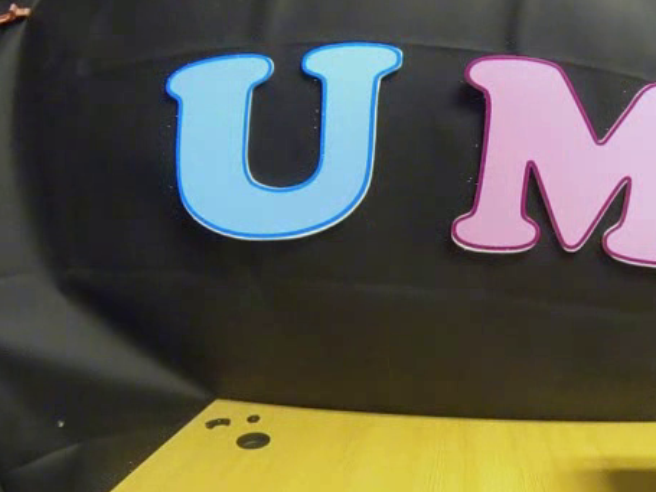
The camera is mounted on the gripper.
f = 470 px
Input: Say the depth of pixel (531,443).
1. 59 cm
2. 15 cm
3. 24 cm
4. 37 cm
Output: 1. 59 cm
Input: What's the straight distance from pixel (345,413) over to pixel (531,443)?
1. 33 cm
2. 63 cm
Output: 1. 33 cm
Input: What's nearer the camera in this picture, pixel (548,445) or pixel (173,84)?
1. pixel (548,445)
2. pixel (173,84)
Output: 1. pixel (548,445)
Input: Camera-wise, pixel (345,413) or pixel (490,170), which is closer?
1. pixel (345,413)
2. pixel (490,170)
Output: 2. pixel (490,170)
Input: Next, the distance between pixel (173,84) and pixel (490,170).
1. 52 cm
2. 32 cm
Output: 1. 52 cm
